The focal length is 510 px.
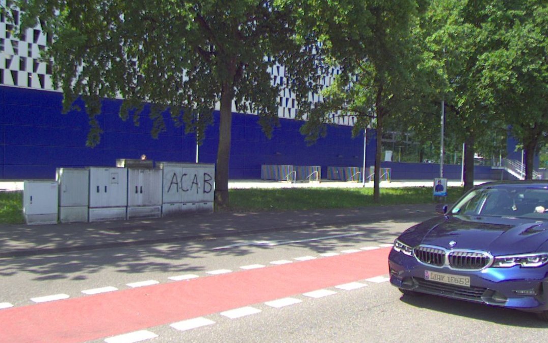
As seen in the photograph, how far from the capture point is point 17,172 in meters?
25.6

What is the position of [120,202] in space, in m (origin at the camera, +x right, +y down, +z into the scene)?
(-4.37, 0.86, 14.02)

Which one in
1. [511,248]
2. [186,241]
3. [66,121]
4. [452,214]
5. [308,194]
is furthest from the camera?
[66,121]

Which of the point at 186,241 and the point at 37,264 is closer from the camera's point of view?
the point at 37,264

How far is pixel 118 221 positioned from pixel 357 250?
22.3 feet

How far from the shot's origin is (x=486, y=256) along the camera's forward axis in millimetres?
5481

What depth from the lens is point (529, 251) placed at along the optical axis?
17.4 ft

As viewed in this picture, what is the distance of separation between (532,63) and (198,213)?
1980 cm

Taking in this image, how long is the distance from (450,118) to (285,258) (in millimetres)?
22003

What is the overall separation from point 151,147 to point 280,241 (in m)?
21.7

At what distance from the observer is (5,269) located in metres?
7.67

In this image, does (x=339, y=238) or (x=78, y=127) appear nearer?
(x=339, y=238)

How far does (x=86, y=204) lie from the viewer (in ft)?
43.5

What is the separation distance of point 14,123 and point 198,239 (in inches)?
725

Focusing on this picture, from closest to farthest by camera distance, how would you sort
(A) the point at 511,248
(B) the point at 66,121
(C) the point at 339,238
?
(A) the point at 511,248
(C) the point at 339,238
(B) the point at 66,121

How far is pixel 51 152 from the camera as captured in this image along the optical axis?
1059 inches

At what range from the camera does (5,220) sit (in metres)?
12.0

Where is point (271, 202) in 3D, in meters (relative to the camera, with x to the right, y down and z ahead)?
(-0.12, 1.21, 20.63)

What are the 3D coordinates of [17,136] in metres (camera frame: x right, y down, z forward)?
(-13.57, -1.79, 25.56)

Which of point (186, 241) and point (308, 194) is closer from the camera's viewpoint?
point (186, 241)

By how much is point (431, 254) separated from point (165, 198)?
10608mm

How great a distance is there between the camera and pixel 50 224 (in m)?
12.4

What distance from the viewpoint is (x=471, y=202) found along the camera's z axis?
315 inches
